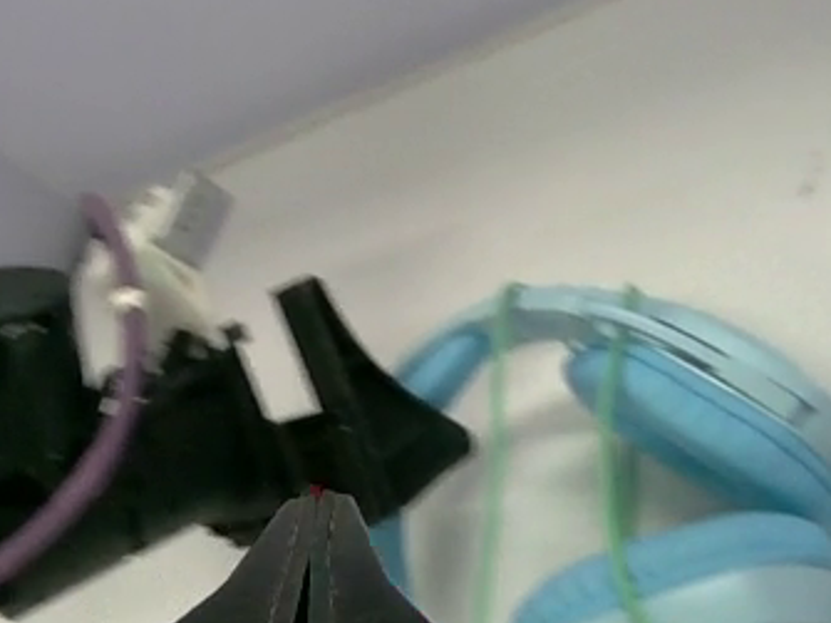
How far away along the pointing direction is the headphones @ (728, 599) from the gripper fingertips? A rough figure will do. It's 0.06 metres.
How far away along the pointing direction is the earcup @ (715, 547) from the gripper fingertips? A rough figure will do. It's 0.08 metres.
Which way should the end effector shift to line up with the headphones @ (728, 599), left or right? Right, that's it.
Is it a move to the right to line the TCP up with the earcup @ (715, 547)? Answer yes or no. yes
